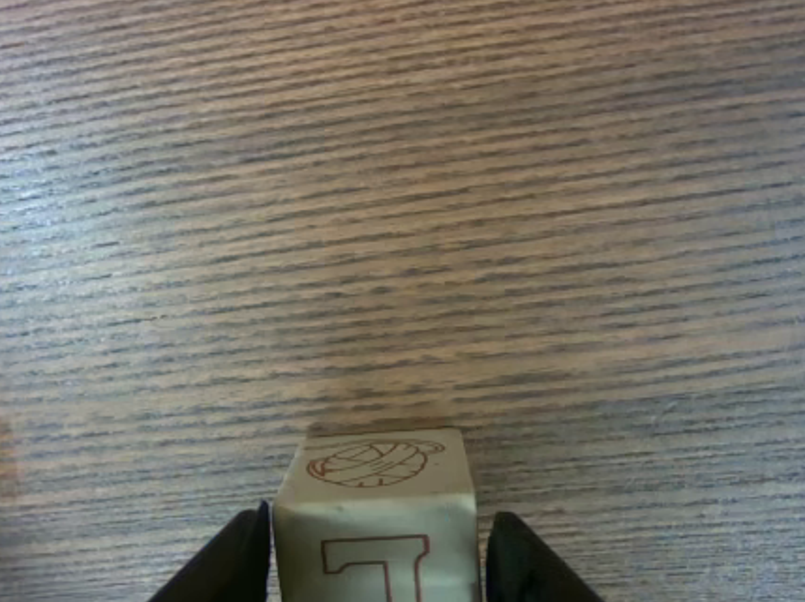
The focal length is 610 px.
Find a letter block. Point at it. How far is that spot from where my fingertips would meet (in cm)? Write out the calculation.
Where the fingertips would meet: pixel (377, 540), depth ≈ 9.5 cm
Letter block: pixel (374, 514), depth ≈ 8.6 cm
Forward = object depth - fingertip depth = 8.6 - 9.5 = -0.9 cm
Right of the fingertips ≈ 0.0 cm
Down from the fingertips ≈ -0.7 cm
Straight-line distance = √(forward² + right² + down²) = √((-0.9)² + 0.0² + (-0.7)²) = 1.1 cm
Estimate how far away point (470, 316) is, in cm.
11.3
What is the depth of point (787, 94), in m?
0.104
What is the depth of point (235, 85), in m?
0.108
